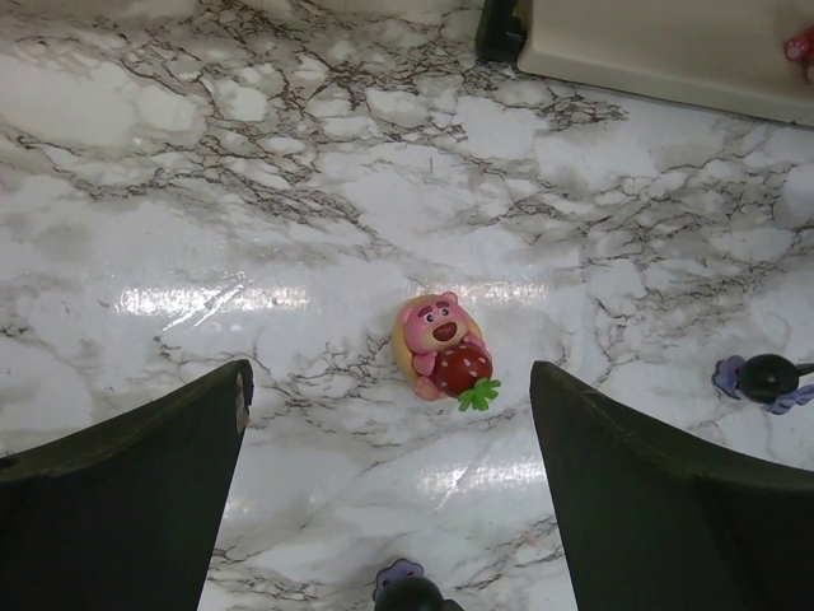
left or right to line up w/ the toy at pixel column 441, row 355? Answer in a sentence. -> To grasp the toy at pixel column 441, row 355, the jaws have to slide right.
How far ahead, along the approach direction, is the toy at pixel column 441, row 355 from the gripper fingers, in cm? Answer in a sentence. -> The forward offset of the toy at pixel column 441, row 355 from the gripper's fingertips along the tool axis is 7.2 cm.
